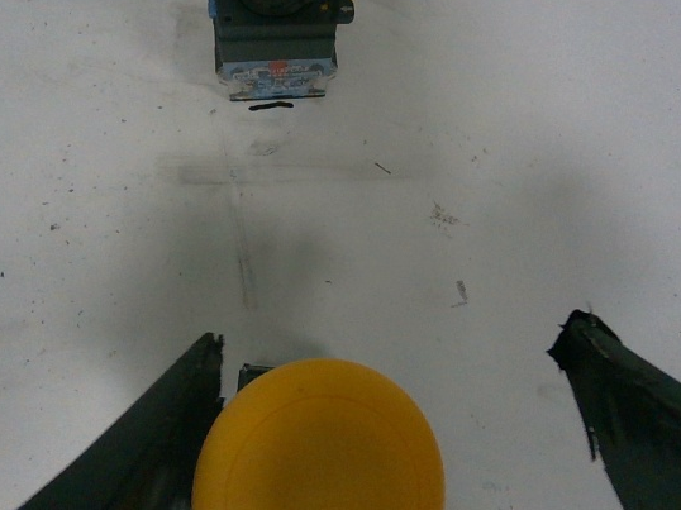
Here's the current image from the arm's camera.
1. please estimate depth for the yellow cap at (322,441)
approximately 3 inches
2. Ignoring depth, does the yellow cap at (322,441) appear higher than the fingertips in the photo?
no
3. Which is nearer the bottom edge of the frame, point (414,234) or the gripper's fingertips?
the gripper's fingertips
